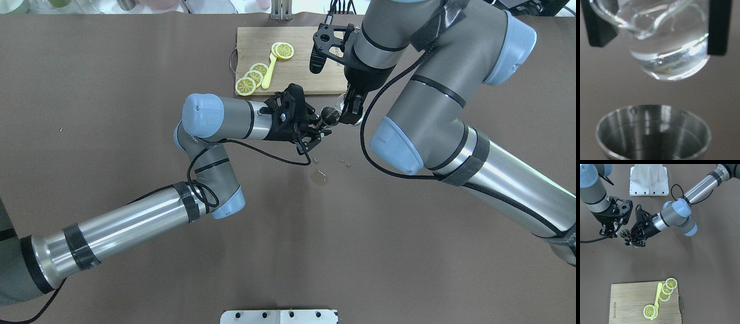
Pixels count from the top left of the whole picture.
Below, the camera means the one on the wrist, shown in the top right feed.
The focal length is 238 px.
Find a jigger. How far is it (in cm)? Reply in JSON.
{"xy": [653, 140], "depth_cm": 12.3}
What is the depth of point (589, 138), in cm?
35.7
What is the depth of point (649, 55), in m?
0.100
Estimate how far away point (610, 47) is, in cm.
58.2
